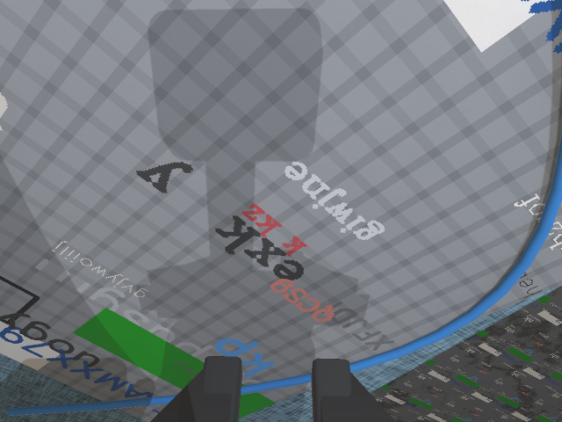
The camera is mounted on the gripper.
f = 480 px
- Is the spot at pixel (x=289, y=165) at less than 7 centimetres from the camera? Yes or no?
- no
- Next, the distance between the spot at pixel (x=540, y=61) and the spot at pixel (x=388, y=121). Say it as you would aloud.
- five centimetres
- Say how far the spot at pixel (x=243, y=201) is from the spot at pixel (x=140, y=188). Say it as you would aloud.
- four centimetres
